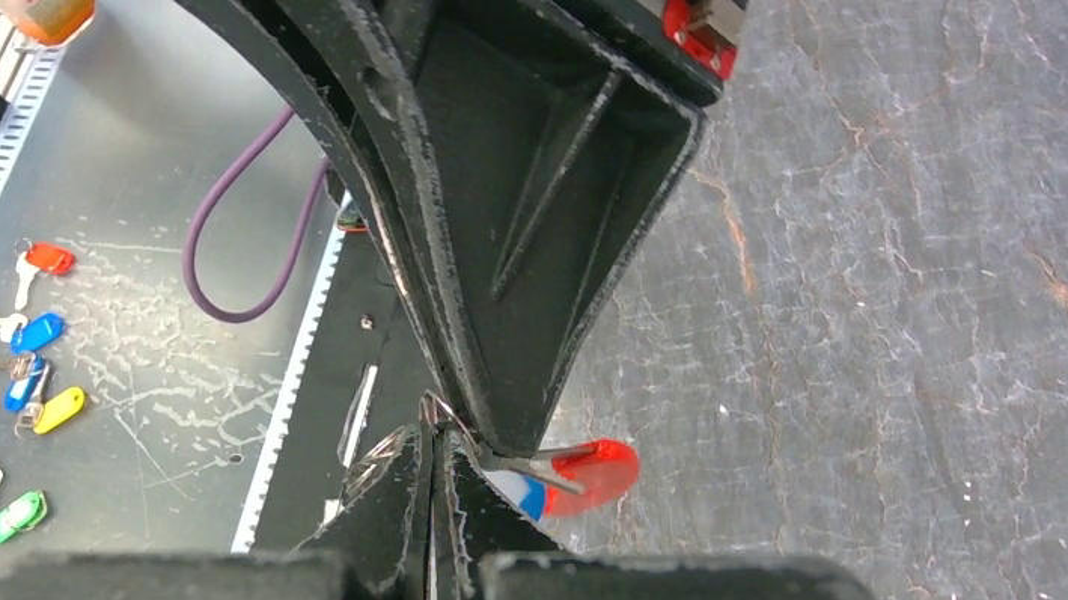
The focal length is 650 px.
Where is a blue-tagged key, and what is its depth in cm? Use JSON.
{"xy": [42, 330], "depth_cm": 52.3}
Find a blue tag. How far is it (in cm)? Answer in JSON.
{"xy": [20, 388], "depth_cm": 51.1}
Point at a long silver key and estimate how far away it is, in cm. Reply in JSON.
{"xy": [24, 270], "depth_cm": 55.2}
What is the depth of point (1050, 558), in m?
0.338
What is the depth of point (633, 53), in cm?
11.8
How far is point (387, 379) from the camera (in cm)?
44.8
